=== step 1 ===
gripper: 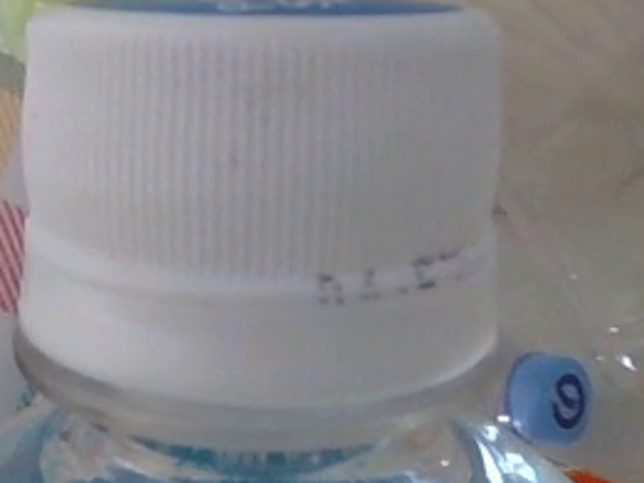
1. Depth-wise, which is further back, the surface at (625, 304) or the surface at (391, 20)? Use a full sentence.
Comparing how far the surface at (625, 304) and the surface at (391, 20) are from the camera, the farther is the surface at (625, 304).
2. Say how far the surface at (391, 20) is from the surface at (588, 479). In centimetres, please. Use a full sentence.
The distance separating the surface at (391, 20) and the surface at (588, 479) is roughly 28.1 cm.
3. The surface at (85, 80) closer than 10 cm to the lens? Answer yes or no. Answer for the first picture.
Yes
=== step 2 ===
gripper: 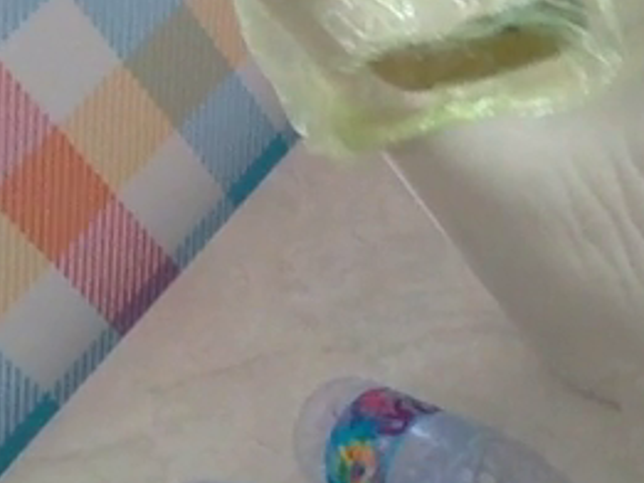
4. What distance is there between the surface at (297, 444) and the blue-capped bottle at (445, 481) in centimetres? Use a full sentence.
The surface at (297, 444) and the blue-capped bottle at (445, 481) sit about 9.7 cm from each other.
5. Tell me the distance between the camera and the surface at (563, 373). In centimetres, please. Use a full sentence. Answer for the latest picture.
The depth of the surface at (563, 373) is 54.7 cm.
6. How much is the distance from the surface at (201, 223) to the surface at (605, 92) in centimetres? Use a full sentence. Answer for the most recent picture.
A string stretched from the surface at (201, 223) to the surface at (605, 92) would measure 63.4 cm.
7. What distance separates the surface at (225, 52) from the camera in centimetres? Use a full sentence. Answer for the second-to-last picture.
The depth of the surface at (225, 52) is 6.2 cm.
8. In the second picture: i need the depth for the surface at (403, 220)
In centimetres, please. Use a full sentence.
The surface at (403, 220) appears at a camera distance of 76.2 cm.
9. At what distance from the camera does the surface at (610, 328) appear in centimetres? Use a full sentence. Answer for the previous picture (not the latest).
The surface at (610, 328) is at a depth of 38.1 cm.
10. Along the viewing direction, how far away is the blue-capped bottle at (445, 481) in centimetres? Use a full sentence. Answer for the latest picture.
The image puts the blue-capped bottle at (445, 481) at a depth of 50.0 cm.
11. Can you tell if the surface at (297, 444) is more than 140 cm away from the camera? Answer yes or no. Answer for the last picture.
No
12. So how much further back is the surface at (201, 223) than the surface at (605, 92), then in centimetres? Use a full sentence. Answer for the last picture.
The additional distance from the camera to the surface at (201, 223), beyond the surface at (605, 92), is 59.1 cm.
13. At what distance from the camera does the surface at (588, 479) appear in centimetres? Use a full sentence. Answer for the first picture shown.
The surface at (588, 479) sits 32.0 cm from the camera.
